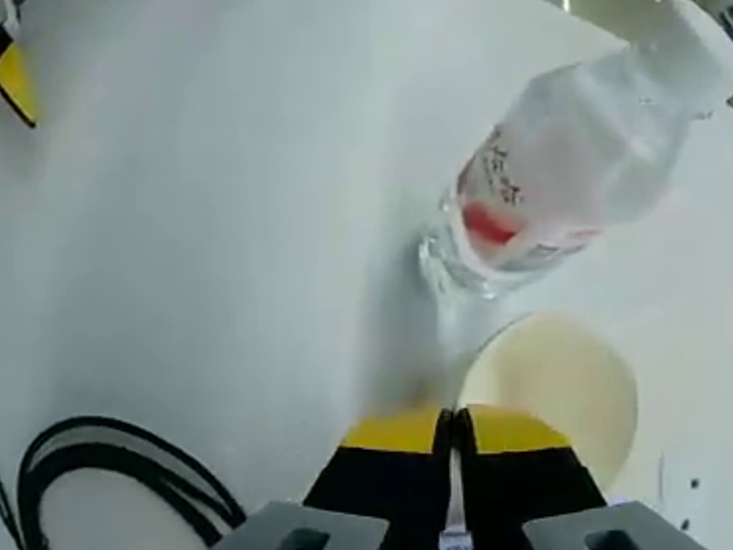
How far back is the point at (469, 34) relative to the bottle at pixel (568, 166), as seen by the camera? 18.3 cm
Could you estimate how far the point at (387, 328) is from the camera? 20.9 cm
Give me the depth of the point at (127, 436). 16.2 cm
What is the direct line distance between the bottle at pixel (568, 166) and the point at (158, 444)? 19.4 cm
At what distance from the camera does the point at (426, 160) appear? 24.5 cm
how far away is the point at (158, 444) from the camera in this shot 15.9 cm
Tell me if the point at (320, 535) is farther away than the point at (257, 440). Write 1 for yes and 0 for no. 0
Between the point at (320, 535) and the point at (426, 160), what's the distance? 22.1 cm
